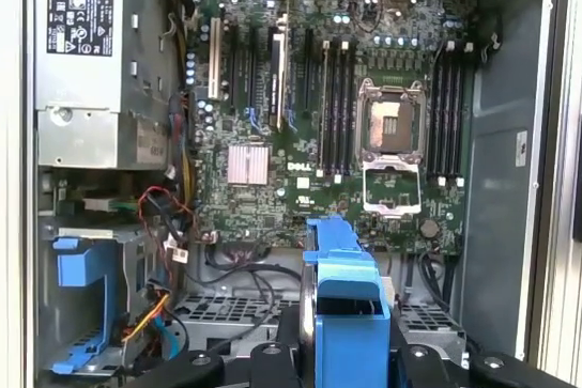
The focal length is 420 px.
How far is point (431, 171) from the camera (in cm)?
47.6
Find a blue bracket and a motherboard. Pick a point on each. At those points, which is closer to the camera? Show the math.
Blue bracket: pixel (85, 265), depth ≈ 34.7 cm
Motherboard: pixel (332, 108), depth ≈ 46.9 cm
Compare the depths: 34.7 < 46.9
Closer: blue bracket
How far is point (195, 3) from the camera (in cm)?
45.9
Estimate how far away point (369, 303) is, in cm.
12.5
